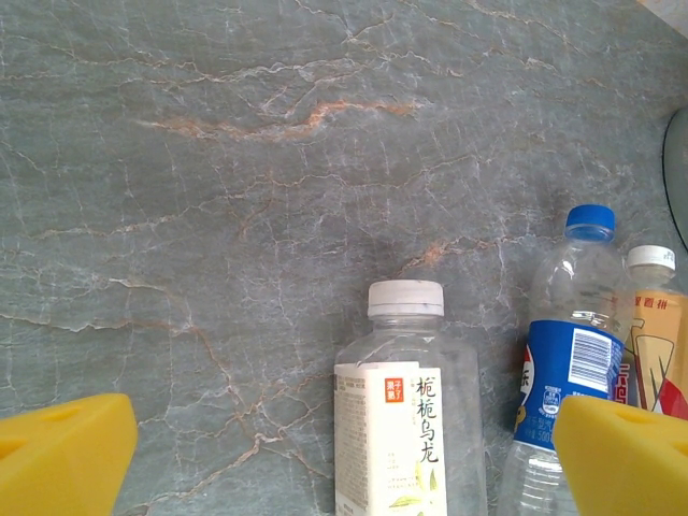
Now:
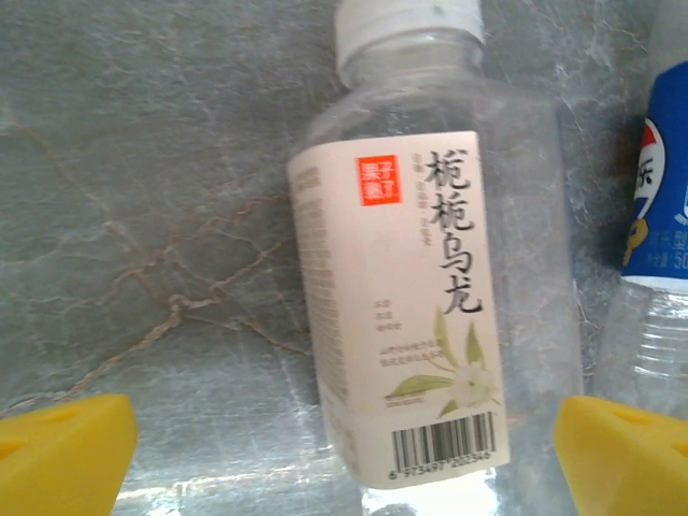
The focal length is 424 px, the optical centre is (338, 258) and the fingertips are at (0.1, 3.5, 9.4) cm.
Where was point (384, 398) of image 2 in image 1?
[388, 507]
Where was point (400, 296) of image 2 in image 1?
[399, 451]
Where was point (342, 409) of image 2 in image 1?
[362, 513]
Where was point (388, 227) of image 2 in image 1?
[396, 414]
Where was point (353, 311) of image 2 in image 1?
[376, 457]
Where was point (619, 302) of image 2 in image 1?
[512, 455]
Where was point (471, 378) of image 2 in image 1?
[431, 499]
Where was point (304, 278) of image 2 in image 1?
[337, 431]
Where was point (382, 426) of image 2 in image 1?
out of view
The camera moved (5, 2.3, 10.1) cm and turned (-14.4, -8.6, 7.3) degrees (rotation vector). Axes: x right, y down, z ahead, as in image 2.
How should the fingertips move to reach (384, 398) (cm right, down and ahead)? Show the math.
Match in image 1: (388, 507)
Lens distortion: small
With the camera's turn undone = (388, 507) rotated by (14.4, 8.6, -7.3) degrees = (469, 374)
Parallax in x = 469 - 384 = 85 px
Pixels from centre = 469 - 338 = 131 px
Depth = (focal length * move right - pixels from centre * move ahead) / parallax = (424 * 5 - 131 * 10.1) / 85 = (2120 - 1323.1) / 85 = 796.9 / 85 = 9.4 cm
Right of the camera = (x - centre x) * depth / focal length = (384 - 338) * 9.4 / 424 = 1.0 cm
Down from the camera = (y - centre y) * depth / focal length = (398 - 258) * 9.4 / 424 = 3.1 cm
Offset = (right, down, depth) - fingertips = (1.0, 3.1, 9.4) - (0.1, 3.5, 9.4) = (0.9, -0.4, 0.0) cm
Between the fingers? yes
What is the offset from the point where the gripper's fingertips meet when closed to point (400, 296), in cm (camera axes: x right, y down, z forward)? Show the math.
Match in image 1: (399, 451)
Lens distortion: small
With the camera's turn undone = (399, 451) rotated by (14.4, 8.6, -7.3) degrees = (476, 325)
Parallax in x = 476 - 400 = 76 px
Pixels from centre = 476 - 338 = 138 px
Depth = (focal length * move right - pixels from centre * move ahead) / parallax = (424 * 5 - 138 * 10.1) / 76 = (2120 - 1393.8) / 76 = 726.2 / 76 = 9.6 cm
Right of the camera = (x - centre x) * depth / focal length = (400 - 338) * 9.6 / 424 = 1.4 cm
Down from the camera = (y - centre y) * depth / focal length = (296 - 258) * 9.6 / 424 = 0.9 cm
Offset = (right, down, depth) - fingertips = (1.4, 0.9, 9.6) - (0.1, 3.5, 9.4) = (1.3, -2.6, 0.2) cm
Between the fingers? no
